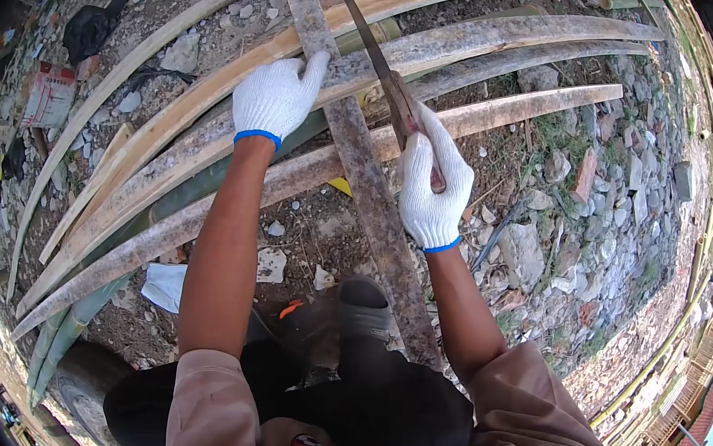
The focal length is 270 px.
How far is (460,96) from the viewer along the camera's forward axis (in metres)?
0.485

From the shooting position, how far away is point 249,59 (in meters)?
0.355

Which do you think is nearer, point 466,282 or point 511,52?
point 466,282

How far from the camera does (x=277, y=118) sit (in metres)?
0.275

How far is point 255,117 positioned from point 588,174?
78.4 cm

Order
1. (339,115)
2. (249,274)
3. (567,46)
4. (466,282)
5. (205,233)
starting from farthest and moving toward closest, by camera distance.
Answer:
(567,46) > (339,115) > (466,282) > (249,274) > (205,233)

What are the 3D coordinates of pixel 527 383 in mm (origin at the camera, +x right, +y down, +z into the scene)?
(197, 189, 232)

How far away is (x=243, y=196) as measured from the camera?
0.256m

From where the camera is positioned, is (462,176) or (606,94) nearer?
(462,176)

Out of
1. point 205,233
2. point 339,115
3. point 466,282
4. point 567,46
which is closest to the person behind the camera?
point 205,233

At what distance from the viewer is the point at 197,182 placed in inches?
14.37

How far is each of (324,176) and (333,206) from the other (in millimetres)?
118

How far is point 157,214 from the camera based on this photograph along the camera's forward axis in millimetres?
370

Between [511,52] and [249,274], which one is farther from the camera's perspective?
[511,52]

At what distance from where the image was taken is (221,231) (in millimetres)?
238

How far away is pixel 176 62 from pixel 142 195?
0.944 feet

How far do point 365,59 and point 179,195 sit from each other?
33.9 centimetres

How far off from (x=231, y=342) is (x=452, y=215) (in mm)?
260

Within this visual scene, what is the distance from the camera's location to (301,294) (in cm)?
53.6

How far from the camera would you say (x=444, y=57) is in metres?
0.313

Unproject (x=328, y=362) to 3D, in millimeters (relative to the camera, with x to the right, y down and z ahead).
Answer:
(-67, 315, 562)

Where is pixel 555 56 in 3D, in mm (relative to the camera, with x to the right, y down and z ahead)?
(464, -396, 425)

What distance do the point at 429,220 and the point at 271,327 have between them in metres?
0.436
